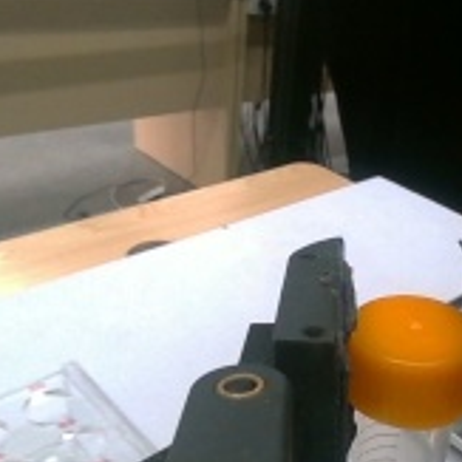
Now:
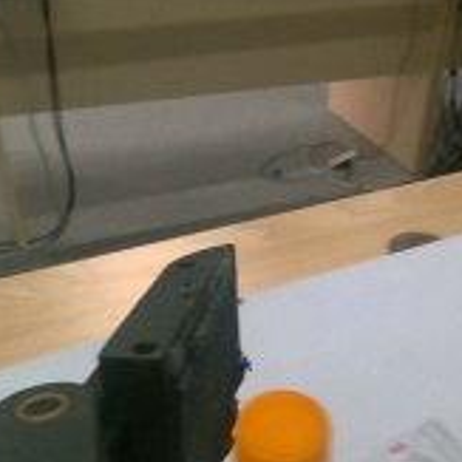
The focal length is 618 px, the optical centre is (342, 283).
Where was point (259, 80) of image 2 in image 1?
[48, 121]
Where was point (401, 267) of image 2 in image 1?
[128, 269]
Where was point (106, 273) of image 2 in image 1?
out of view
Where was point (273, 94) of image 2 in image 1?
[75, 136]
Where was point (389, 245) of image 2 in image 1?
[128, 254]
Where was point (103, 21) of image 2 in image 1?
out of view
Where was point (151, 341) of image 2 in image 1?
on the gripper
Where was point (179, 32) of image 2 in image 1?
out of view
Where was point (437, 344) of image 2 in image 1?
[151, 328]
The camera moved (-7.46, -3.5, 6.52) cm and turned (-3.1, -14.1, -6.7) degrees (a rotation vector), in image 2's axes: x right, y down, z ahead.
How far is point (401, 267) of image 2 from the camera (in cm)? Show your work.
Match in image 1: (128, 269)
Lens distortion: small
With the camera's turn undone = (128, 269) rotated by (3.1, 14.1, 6.7) degrees = (292, 222)
Parallax in x = 292 − 401 = -109 px
Pixels from centre = 292 − 342 = -50 px
Depth = (focal length × move right − pixels from centre × move ahead) ÷ parallax = (618 × (-7.46) − (-50) × 6.52) ÷ (-109) = (-4610.28 − (-326)) ÷ (-109) = -4284.28 ÷ (-109) = 39.3 cm
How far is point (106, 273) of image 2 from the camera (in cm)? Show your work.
Match in image 1: out of view, so can't triangulate
Depth ≈ 38.7 cm
